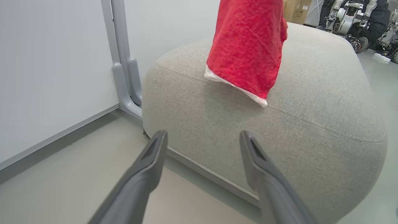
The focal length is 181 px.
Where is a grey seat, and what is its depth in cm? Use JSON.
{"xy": [313, 110], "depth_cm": 31.7}
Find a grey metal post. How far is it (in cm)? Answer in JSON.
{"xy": [120, 61], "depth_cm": 64.7}
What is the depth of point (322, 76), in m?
0.387
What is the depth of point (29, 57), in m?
0.416
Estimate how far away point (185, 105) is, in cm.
39.8
